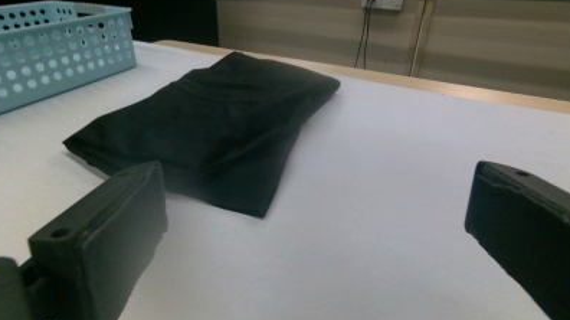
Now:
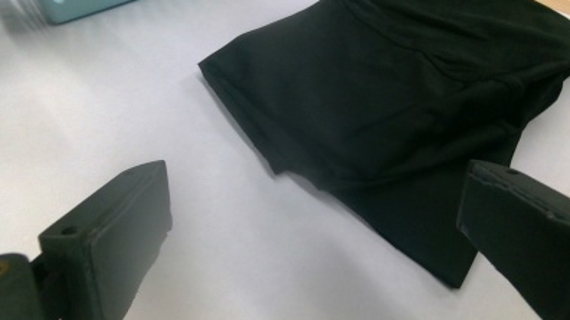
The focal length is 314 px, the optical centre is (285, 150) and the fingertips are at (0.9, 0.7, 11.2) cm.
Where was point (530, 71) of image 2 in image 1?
[285, 94]
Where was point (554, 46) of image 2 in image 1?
[302, 83]
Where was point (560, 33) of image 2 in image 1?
[306, 77]
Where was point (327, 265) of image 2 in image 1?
[177, 231]
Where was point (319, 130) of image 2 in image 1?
[160, 154]
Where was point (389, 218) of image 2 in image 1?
[216, 192]
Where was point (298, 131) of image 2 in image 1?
[146, 159]
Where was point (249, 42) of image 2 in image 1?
[105, 119]
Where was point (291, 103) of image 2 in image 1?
[139, 145]
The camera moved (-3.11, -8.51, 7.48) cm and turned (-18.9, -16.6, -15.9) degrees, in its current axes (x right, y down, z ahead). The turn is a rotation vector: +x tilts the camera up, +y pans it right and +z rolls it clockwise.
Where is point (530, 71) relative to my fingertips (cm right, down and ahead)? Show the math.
Match in image 1: (285, 94)
Lens distortion: small
Corrected for the turn = (285, 94) rotated by (18.9, 16.6, 15.9) degrees = (419, -13)
Disparity in x = 419 - 530 = -111 px
Pixels from centre = 419 - 285 = 134 px
Depth = (focal length * move right - pixels from centre * move ahead) / disparity = (314 * (-3.11) - 134 * 7.48) / (-111) = (-976.54 - 1002.32) / (-111) = -1978.86 / (-111) = 17.8 cm
Right of the camera ≈ 14.0 cm
Down from the camera ≈ -4.6 cm
Offset = (right, down, depth) - fingertips = (14.0, -4.6, 17.8) - (0.9, 0.7, 11.2) = (13.1, -5.3, 6.6) cm
Would the fingertips close on that exact spot? no
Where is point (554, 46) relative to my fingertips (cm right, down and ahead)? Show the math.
Match in image 1: (302, 83)
Lens distortion: small
Corrected for the turn = (302, 83) rotated by (18.9, 16.6, 15.9) degrees = (446, -24)
Disparity in x = 446 - 554 = -108 px
Pixels from centre = 446 - 285 = 161 px
Depth = (focal length * move right - pixels from centre * move ahead) / disparity = (314 * (-3.11) - 161 * 7.48) / (-108) = (-976.54 - 1204.28) / (-108) = -2180.82 / (-108) = 20.2 cm
Right of the camera ≈ 17.5 cm
Down from the camera ≈ -6.8 cm
Offset = (right, down, depth) - fingertips = (17.5, -6.8, 20.2) - (0.9, 0.7, 11.2) = (16.6, -7.5, 9.0) cm
Would the fingertips close on that exact spot? no
